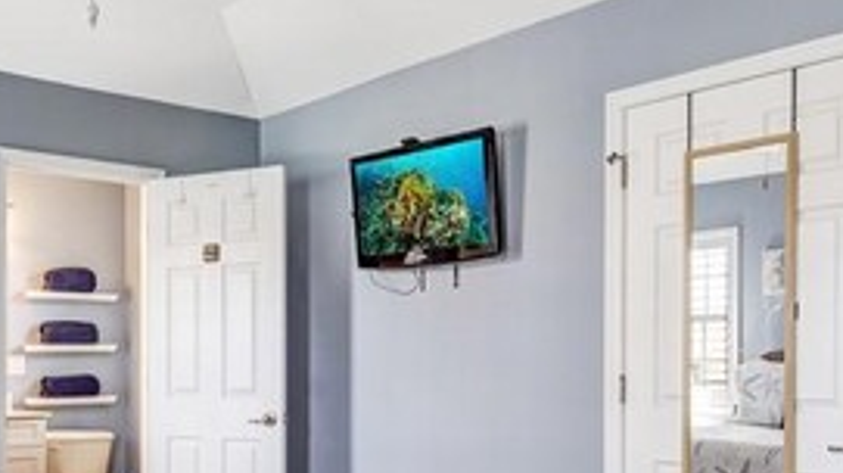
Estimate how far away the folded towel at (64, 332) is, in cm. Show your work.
Edges: (37, 332), (99, 332)
Physical size ≈ 39.6 cm
Size in the image = 99 - 37 = 62 px
Focal length ≈ 930 px
Depth = focal length · physical size / size in the image = 930 · 39.6 / 62 = 594.0 cm
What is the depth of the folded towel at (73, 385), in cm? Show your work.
Edges: (38, 386), (101, 385)
Physical size ≈ 40.0 cm
Size in the image = √((101 - 38)² + (386 - 385)²) = 63 px
Depth = focal length · physical size / size in the image = 930 · 40.0 / 63 = 590.5 cm
